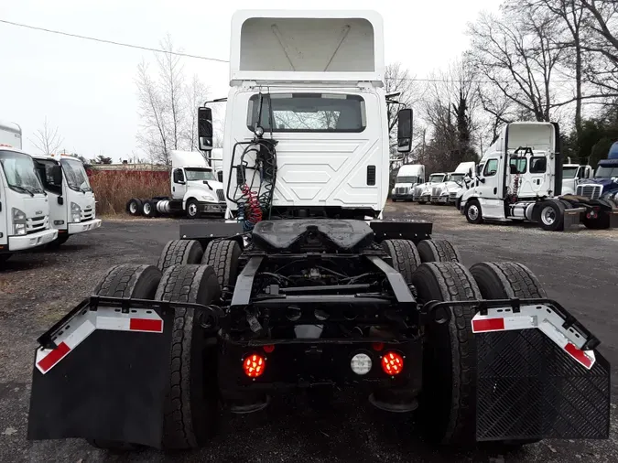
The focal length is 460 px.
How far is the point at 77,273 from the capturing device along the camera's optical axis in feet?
28.1

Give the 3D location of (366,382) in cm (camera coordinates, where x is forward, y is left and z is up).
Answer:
(233, -29, -77)

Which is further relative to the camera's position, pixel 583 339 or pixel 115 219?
pixel 115 219

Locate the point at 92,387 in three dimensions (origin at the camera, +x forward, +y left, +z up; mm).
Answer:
(2217, 1044, -754)

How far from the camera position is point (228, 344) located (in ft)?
7.57

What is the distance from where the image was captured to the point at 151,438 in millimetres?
2217

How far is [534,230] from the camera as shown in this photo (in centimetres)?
1585

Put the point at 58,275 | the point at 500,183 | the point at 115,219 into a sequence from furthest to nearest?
the point at 115,219, the point at 500,183, the point at 58,275

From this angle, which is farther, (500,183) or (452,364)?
(500,183)

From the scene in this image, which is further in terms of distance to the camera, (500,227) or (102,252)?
(500,227)

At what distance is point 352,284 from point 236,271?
55.8 inches

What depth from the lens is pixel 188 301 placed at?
2.54 metres

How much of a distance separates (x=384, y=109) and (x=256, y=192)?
1767 mm

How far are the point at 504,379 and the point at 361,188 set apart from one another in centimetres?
317

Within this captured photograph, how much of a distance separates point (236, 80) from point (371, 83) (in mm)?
1576

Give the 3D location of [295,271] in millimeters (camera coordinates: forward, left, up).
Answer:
(3420, 102, -297)

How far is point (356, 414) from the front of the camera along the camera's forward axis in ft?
10.6

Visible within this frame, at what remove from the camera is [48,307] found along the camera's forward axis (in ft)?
20.2

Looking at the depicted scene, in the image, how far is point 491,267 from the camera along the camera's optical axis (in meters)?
2.88

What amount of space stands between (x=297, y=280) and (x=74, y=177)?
10240 millimetres

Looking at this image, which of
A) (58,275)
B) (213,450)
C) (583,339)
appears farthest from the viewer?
(58,275)

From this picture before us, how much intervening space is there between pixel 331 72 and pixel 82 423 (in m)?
4.37

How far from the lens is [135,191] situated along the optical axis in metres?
25.1
